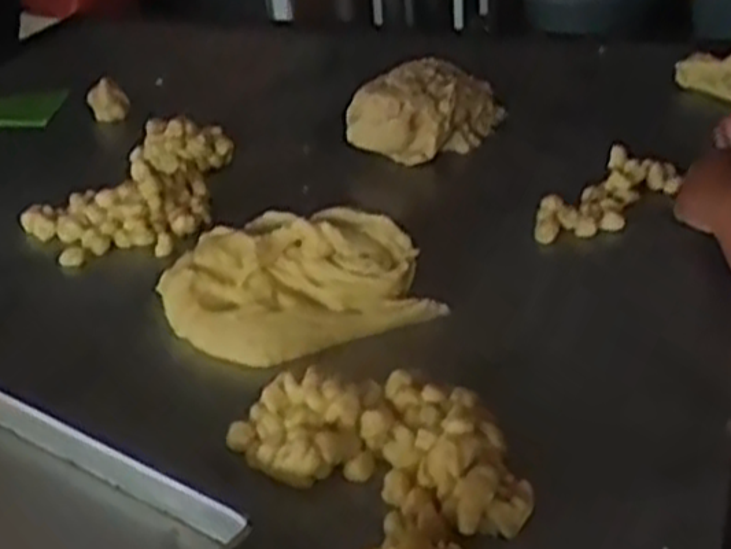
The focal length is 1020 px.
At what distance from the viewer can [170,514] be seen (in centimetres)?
66.2

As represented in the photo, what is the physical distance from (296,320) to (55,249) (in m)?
0.318

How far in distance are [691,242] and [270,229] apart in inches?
14.48

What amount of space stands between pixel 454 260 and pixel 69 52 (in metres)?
0.723

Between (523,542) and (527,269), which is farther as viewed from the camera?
(527,269)

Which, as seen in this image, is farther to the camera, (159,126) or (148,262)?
(159,126)

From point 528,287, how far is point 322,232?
20.4cm

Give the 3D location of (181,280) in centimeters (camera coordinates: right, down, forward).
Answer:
(-15.2, 0.5, 85.2)

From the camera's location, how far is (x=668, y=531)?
0.623 m

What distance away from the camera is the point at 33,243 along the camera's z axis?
1.024 m

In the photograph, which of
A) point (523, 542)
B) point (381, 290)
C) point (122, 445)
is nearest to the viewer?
point (523, 542)

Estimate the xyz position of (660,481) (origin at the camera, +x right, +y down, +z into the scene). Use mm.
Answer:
(193, 135, 668)

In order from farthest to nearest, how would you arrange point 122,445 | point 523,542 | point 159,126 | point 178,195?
point 159,126
point 178,195
point 122,445
point 523,542

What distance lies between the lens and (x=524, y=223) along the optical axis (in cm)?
98.5

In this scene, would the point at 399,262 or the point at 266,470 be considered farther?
the point at 399,262

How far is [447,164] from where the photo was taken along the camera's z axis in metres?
1.122

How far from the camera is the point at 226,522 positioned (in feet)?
2.082

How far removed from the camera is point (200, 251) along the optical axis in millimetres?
880

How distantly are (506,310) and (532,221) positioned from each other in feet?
0.321

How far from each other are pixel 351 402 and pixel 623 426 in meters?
0.200

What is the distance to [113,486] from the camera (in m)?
0.693

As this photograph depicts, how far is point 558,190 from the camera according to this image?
3.241ft

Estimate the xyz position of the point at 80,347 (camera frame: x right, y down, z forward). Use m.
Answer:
(-0.228, 0.059, 0.826)
